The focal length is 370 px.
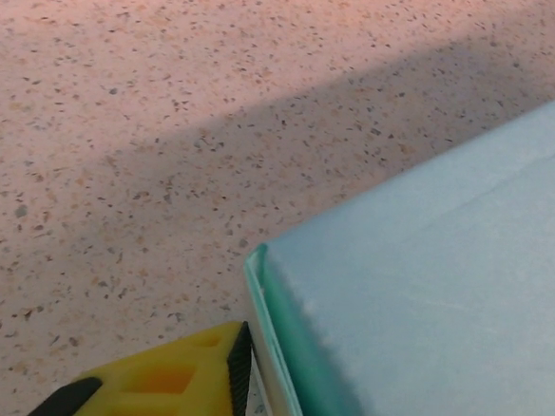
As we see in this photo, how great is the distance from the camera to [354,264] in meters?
0.079

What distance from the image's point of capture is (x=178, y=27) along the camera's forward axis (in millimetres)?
181

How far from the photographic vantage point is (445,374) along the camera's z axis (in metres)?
0.066

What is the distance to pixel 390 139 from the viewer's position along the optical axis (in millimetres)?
177

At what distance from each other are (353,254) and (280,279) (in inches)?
0.65

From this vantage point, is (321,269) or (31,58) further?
(31,58)

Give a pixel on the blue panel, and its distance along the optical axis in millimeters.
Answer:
(439,293), 76 millimeters

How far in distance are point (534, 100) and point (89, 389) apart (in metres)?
0.237

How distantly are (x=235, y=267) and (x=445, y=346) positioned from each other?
91 millimetres

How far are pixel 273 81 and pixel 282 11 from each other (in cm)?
4.5

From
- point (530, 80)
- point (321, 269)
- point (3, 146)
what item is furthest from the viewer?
point (530, 80)

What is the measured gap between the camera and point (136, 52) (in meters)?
0.173

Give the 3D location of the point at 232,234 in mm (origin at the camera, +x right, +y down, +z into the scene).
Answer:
(-18, 11, 151)

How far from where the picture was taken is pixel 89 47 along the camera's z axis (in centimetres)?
17.1

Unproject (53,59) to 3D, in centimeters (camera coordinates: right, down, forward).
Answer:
(-10.0, -6.7, 16.7)

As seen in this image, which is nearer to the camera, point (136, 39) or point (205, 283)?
point (205, 283)

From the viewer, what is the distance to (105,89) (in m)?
0.165

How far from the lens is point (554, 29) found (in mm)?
218
